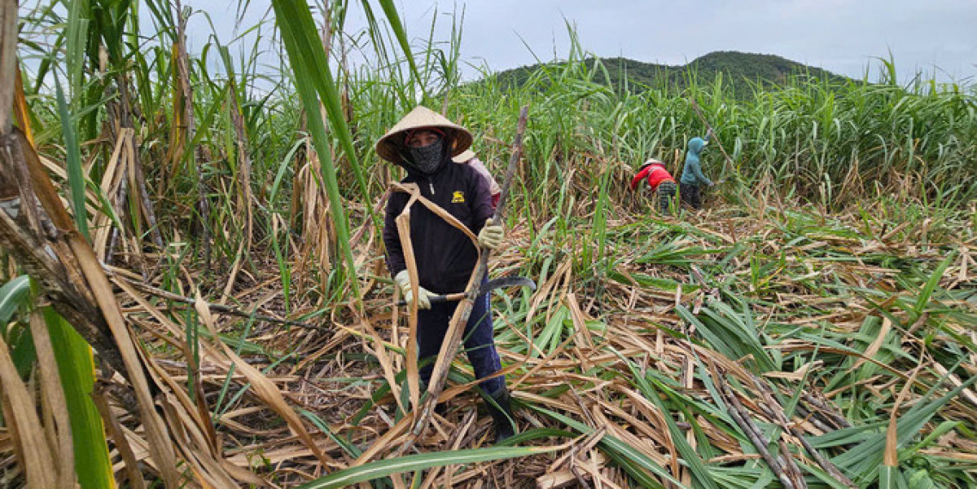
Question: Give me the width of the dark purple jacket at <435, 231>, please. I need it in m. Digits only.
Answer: 0.48

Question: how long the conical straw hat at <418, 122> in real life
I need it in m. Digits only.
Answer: 0.46

